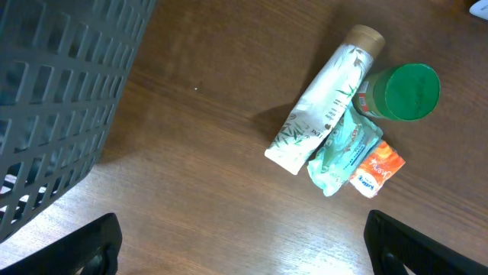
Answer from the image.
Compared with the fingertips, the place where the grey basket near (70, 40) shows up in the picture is higher.
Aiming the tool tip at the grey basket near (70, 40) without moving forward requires 12.2 centimeters to the left and 5.8 centimeters up.
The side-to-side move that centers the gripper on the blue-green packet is 14.7 centimeters to the right.
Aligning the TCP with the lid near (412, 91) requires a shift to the right.
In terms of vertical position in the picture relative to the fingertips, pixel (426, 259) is further down.
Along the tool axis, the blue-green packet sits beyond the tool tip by 22.5 centimeters.
